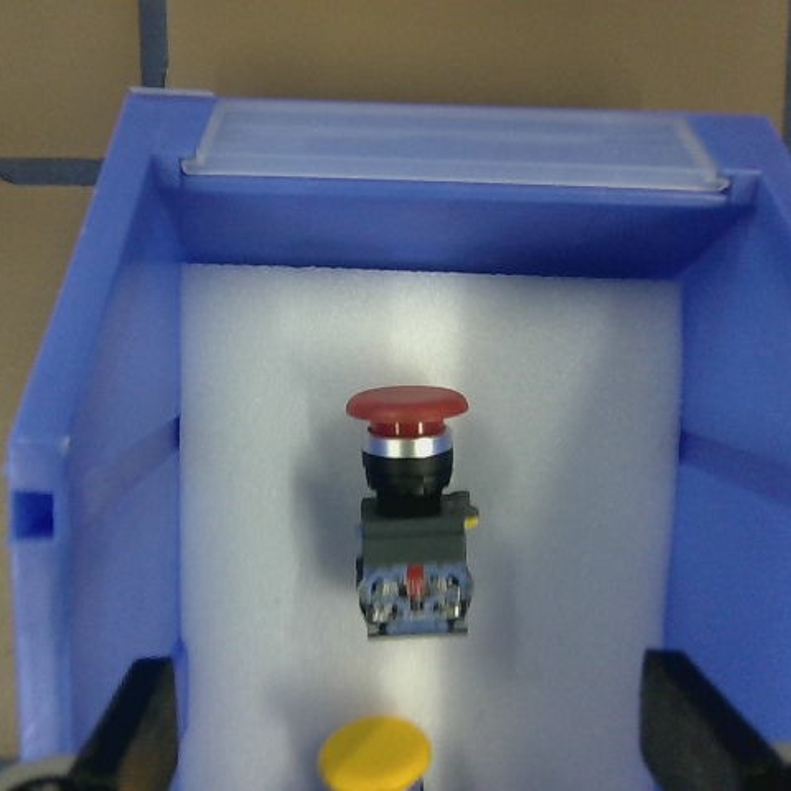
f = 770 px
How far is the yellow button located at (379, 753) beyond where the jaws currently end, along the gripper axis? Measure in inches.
3.6 in.

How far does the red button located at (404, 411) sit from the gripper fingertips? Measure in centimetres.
9.2 cm.

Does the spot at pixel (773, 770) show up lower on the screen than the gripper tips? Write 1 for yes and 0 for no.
1.

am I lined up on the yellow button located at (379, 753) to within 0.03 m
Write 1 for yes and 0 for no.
0

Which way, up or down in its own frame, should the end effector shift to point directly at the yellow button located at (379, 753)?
Down.

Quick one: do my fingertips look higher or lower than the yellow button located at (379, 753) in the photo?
Higher.

